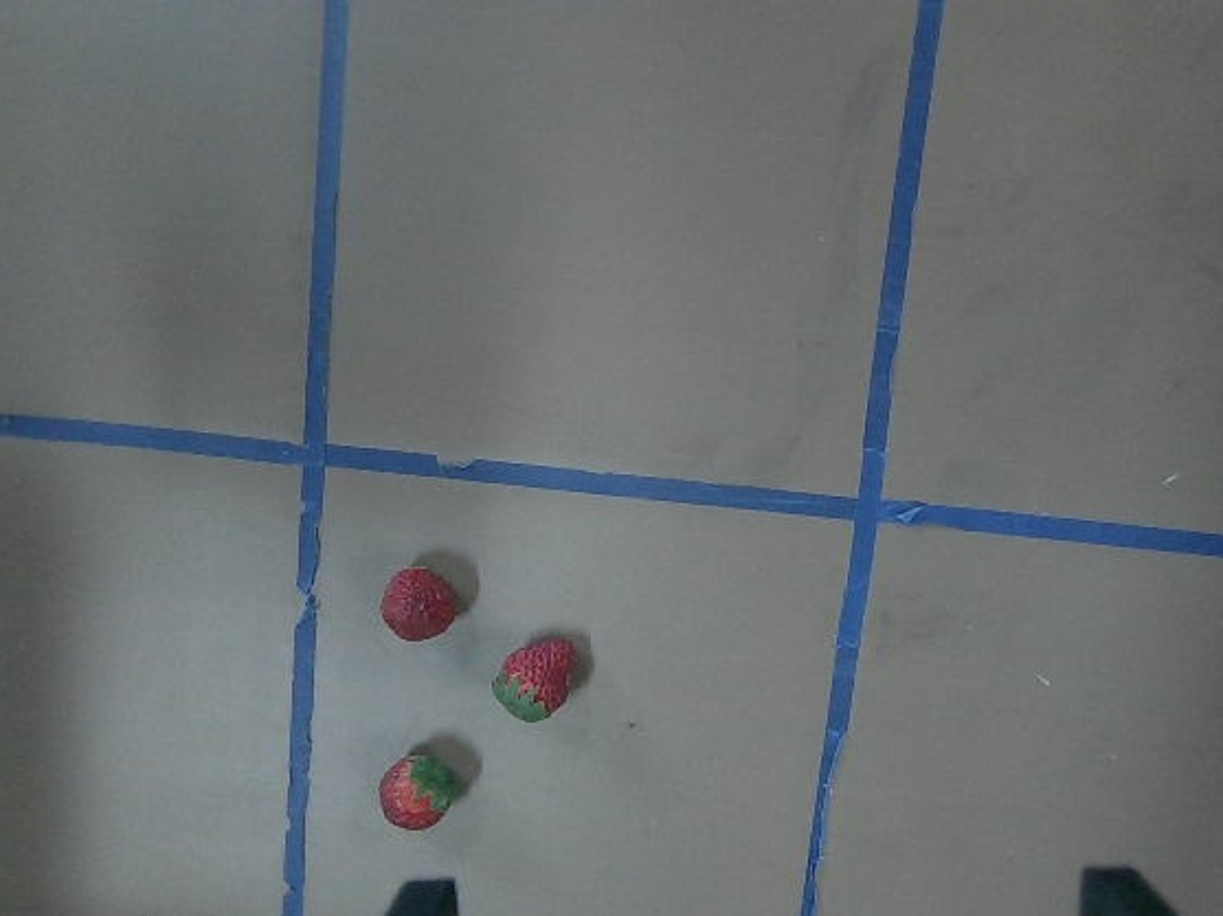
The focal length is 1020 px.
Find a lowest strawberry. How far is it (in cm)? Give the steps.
Location: (422, 787)
Edge pixels: (390, 823), (441, 762)
Span in pixels = √((441 - 390)² + (823 - 762)²) = 80 px
Physical span ≈ 3.3 cm
Depth = focal length × physical span / span in pixels = 1020 × 3.3 / 80 = 42.1 cm
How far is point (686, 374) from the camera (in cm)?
43.4
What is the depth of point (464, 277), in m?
0.43
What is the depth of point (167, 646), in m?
0.46
